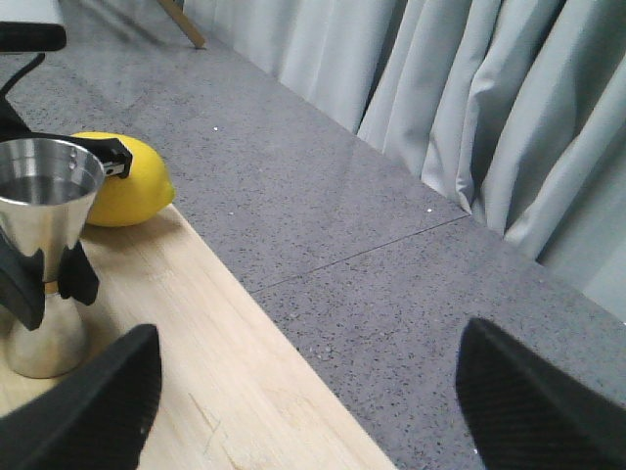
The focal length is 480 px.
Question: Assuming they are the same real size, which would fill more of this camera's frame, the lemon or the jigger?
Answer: the jigger

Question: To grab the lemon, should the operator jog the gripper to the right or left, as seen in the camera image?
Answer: left

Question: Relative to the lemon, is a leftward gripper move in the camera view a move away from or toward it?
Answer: toward

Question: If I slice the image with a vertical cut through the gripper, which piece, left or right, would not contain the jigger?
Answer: right

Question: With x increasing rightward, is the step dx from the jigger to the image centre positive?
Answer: yes

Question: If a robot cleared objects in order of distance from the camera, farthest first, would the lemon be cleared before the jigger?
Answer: yes

